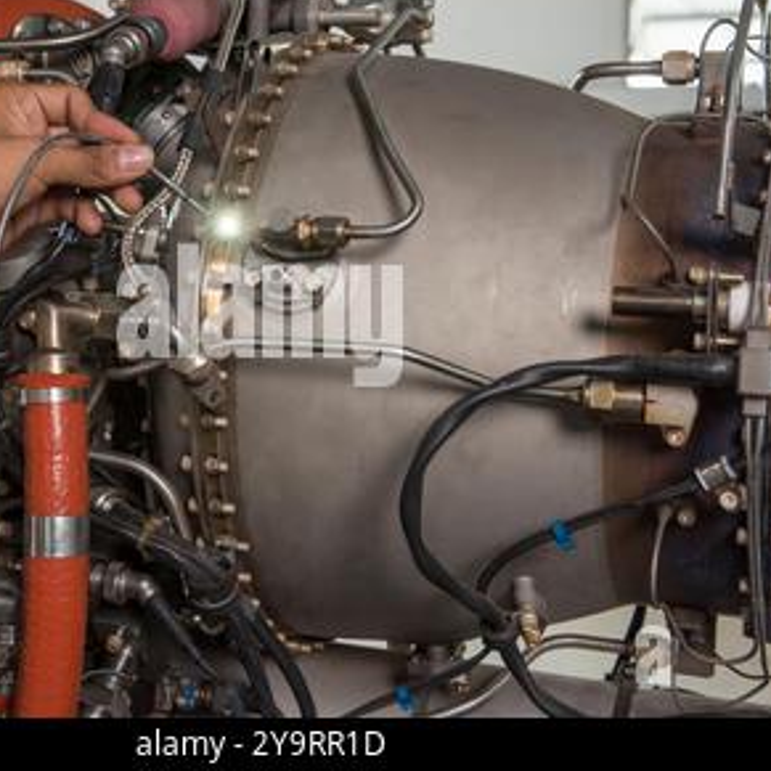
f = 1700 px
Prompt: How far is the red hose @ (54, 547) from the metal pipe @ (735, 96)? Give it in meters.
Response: ~0.541 meters

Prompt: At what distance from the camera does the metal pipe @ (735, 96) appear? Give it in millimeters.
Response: 1104 millimeters from the camera.

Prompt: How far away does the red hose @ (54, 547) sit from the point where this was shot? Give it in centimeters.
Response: It's roughly 115.4 centimeters from the lens.

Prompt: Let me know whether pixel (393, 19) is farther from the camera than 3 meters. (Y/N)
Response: N

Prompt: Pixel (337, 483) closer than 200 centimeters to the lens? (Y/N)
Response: Y

